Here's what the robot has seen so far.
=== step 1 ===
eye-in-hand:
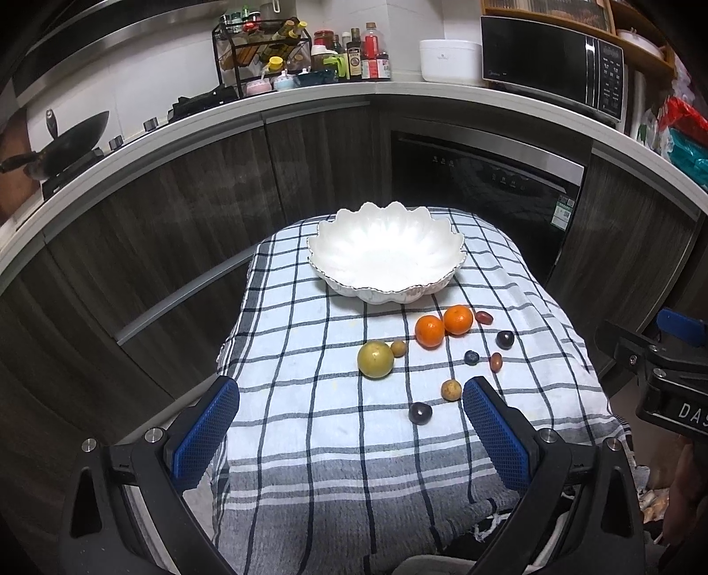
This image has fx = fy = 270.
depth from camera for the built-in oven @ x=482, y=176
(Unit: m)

0.616 meters, roughly.

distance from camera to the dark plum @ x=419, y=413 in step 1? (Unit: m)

Maybe 0.292 meters.

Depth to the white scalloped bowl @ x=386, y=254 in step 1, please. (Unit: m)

Its depth is about 0.542 meters.

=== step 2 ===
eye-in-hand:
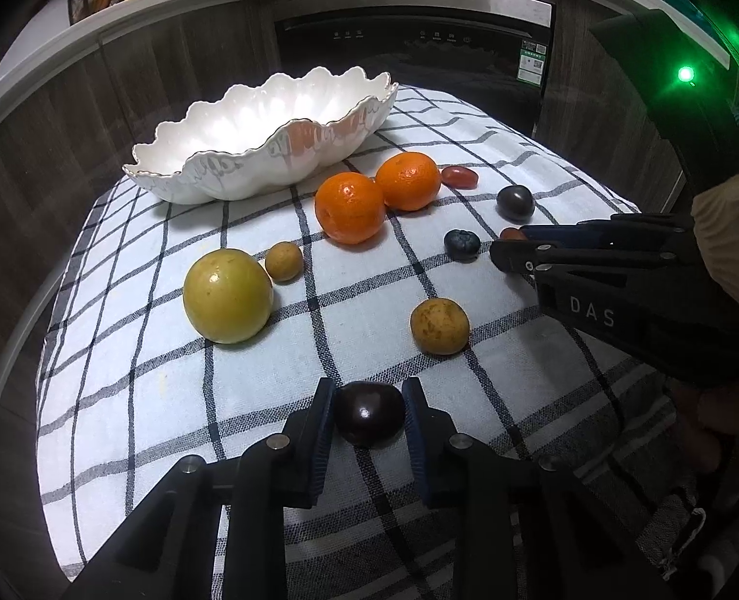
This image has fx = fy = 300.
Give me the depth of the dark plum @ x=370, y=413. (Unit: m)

Close to 0.104 meters.

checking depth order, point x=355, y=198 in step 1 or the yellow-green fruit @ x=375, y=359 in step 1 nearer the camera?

Should be the yellow-green fruit @ x=375, y=359 in step 1.

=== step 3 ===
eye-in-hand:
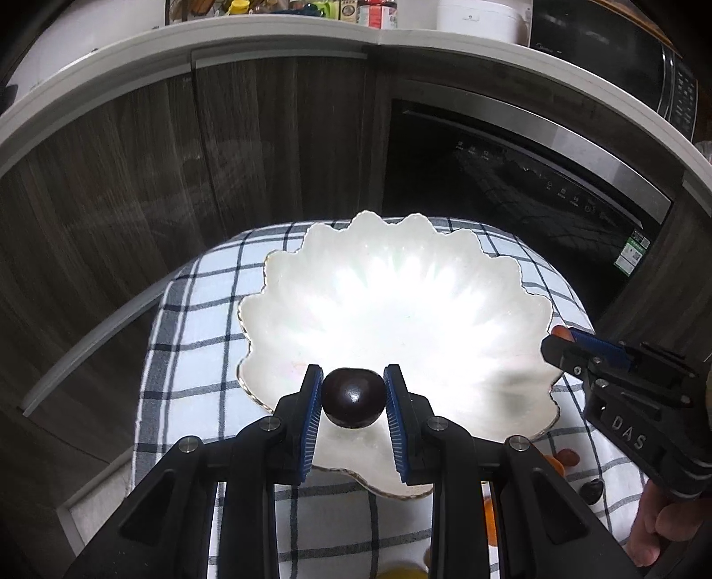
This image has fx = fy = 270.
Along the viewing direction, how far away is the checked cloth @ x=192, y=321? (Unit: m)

The checked cloth @ x=192, y=321 sits about 0.271 meters away.

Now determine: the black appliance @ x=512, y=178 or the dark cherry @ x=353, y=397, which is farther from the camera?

The black appliance, it's more distant.

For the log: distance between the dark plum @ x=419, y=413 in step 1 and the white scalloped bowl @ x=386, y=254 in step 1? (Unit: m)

Straight line: 0.337 meters.

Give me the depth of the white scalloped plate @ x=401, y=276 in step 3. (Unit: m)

Estimated at 0.313 meters.

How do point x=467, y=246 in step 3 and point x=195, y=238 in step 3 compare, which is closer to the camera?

Should be point x=467, y=246 in step 3.

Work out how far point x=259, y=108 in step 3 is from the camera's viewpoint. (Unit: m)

I'd say 0.340 meters.

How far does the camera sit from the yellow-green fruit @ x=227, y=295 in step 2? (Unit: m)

The camera is 0.123 meters from the yellow-green fruit @ x=227, y=295 in step 2.

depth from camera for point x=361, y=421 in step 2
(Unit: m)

Maybe 0.103 meters.

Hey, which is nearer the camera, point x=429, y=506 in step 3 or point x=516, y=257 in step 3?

It's point x=429, y=506 in step 3.

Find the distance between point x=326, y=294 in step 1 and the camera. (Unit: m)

Depth: 0.474 meters.

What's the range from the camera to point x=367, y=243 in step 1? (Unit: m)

It's 0.567 meters away.

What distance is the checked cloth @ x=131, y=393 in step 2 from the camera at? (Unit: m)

Roughly 0.127 meters.

